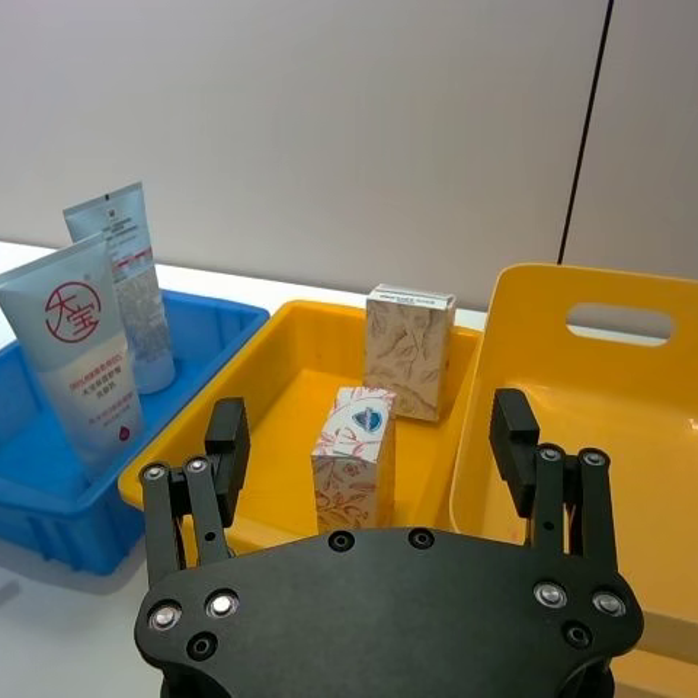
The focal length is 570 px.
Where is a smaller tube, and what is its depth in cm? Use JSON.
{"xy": [127, 284], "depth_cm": 40.9}
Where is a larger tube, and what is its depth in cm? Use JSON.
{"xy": [76, 362], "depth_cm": 34.0}
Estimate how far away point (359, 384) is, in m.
0.481
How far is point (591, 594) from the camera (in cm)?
10.9
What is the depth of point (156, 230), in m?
0.664
